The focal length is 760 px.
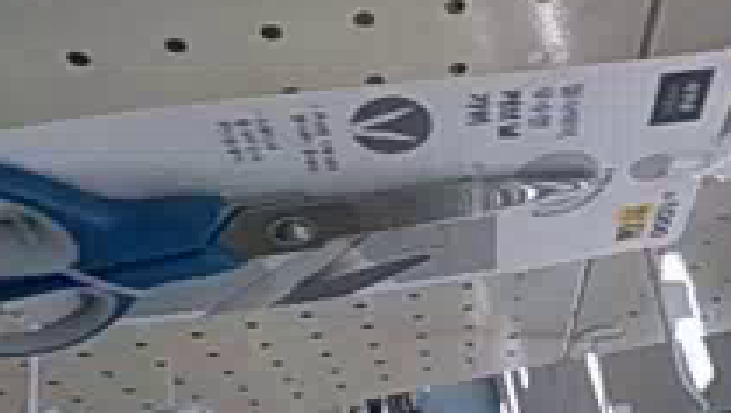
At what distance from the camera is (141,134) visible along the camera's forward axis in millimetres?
159

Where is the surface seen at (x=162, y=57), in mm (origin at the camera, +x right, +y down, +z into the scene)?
(-61, -46, 248)

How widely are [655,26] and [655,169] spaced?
0.102 m

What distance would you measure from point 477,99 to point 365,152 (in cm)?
2.7

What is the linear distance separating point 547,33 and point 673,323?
0.322 m

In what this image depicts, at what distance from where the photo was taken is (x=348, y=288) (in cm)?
20.5

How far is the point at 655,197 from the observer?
184 mm

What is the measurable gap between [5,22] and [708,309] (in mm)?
445

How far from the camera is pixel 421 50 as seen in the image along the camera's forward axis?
255 mm

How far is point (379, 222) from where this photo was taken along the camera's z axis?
180 mm

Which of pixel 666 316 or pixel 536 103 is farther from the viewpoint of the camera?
pixel 666 316

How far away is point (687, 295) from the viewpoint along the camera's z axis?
46.7cm

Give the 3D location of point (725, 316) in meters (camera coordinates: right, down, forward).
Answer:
(0.260, 0.080, 0.515)

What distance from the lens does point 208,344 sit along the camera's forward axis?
0.430 metres

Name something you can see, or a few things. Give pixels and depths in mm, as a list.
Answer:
- scissors (8, 257): 174 mm

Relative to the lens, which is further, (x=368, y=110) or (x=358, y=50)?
(x=358, y=50)

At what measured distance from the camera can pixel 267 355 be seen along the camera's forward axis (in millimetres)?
454

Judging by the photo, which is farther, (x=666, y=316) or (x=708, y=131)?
(x=666, y=316)
